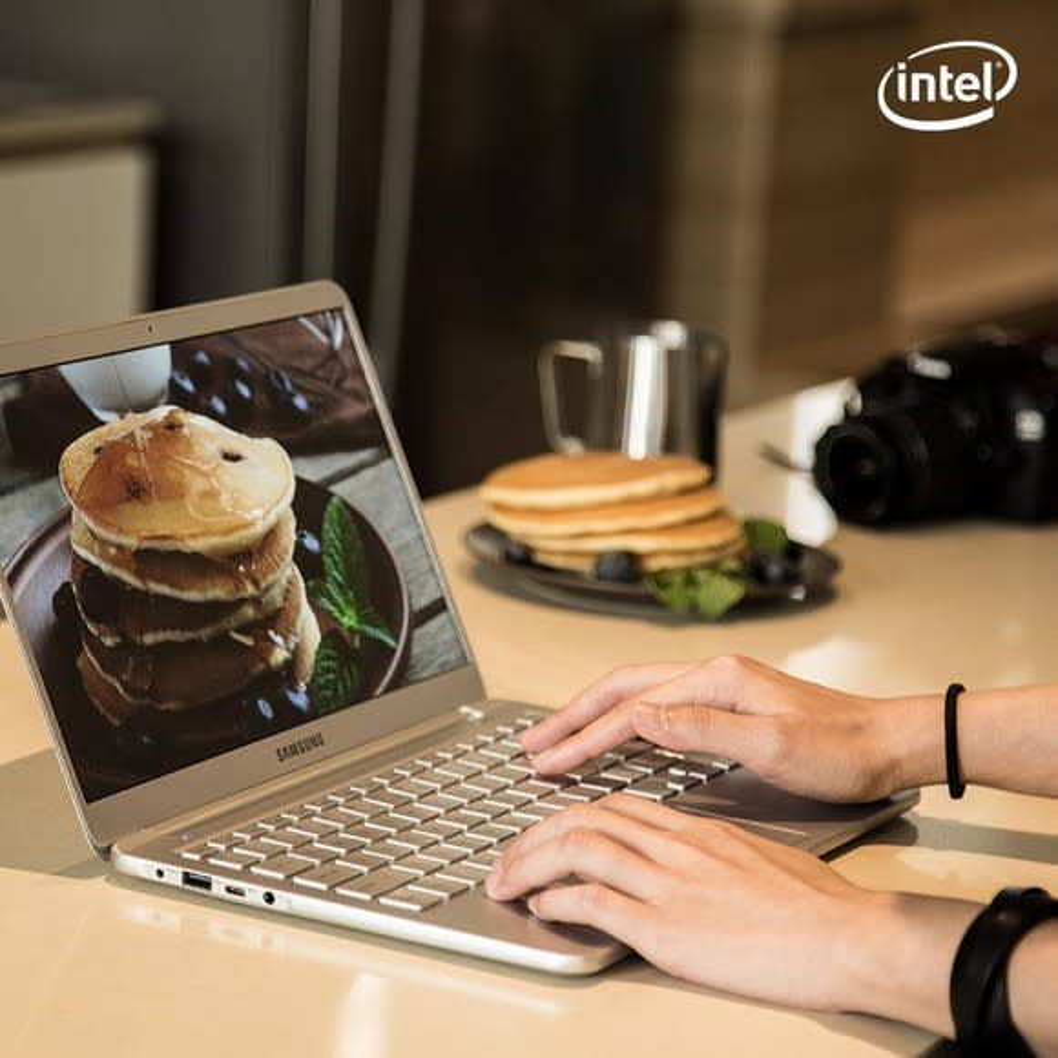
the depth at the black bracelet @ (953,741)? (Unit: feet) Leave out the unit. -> 4
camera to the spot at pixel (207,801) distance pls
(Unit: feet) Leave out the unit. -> 4
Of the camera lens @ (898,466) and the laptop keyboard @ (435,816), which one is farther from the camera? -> camera lens
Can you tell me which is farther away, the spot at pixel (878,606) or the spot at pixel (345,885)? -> spot at pixel (878,606)
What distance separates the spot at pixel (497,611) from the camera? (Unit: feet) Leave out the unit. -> 5
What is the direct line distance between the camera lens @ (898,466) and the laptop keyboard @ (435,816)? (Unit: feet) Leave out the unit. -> 2
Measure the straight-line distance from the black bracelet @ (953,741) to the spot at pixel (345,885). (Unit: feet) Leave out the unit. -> 1
